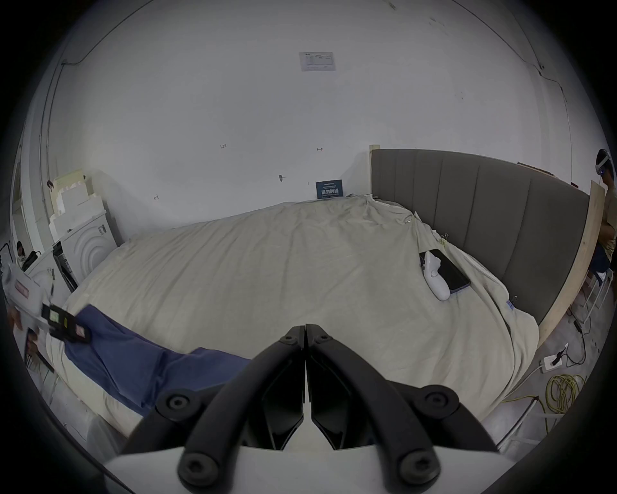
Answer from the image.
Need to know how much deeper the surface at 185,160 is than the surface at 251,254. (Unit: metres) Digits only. 0.358
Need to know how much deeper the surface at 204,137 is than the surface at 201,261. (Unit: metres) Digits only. 0.322
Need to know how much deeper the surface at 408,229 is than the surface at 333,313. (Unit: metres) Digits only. 0.219
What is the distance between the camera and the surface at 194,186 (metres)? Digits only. 1.063
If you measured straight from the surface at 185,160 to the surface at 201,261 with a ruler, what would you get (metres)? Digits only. 0.864
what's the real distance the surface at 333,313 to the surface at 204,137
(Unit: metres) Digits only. 1.256
